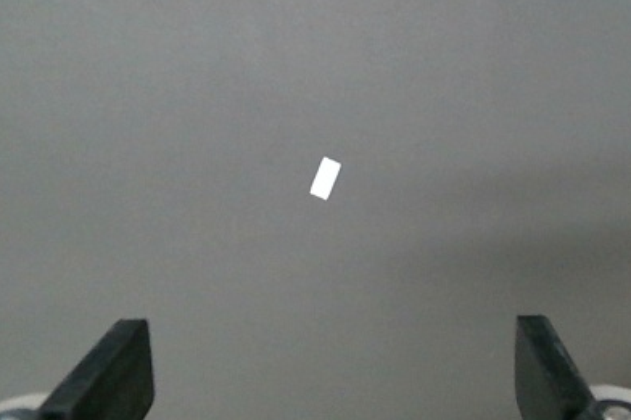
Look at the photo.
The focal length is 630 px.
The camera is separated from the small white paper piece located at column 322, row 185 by 57.9 cm.
